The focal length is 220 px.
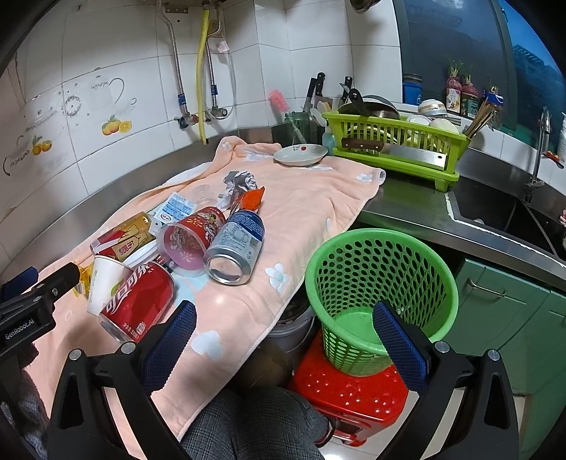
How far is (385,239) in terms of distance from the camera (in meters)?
0.42

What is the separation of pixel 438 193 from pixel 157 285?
67.3cm

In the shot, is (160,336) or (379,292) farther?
(379,292)

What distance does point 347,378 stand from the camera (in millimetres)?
409

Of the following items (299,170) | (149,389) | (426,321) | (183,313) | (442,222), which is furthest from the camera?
(299,170)

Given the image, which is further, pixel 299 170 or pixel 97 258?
pixel 299 170

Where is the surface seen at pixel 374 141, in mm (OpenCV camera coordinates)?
(251, -270, 511)

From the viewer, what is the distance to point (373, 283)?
485 mm

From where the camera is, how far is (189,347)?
0.713ft

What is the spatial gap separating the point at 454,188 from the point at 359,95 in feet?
1.37

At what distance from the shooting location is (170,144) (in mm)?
610

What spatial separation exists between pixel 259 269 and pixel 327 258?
14.8 cm

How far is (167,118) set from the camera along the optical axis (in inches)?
22.13

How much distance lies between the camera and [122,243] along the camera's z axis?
1.083ft

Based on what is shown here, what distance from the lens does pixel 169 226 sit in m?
0.28

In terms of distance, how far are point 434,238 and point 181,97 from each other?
0.81 meters

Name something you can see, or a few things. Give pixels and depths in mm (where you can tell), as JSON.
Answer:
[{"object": "white dish", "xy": [301, 154], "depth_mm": 728}, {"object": "green cabinets", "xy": [502, 315]}, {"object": "red stool", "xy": [353, 393], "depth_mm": 381}, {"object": "green mesh basket", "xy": [382, 282]}, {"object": "steel sink", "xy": [506, 212]}, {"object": "green dish rack", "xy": [396, 145], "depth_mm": 482}]

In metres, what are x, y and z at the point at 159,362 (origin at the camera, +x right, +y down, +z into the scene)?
(-0.049, 0.048, 0.067)
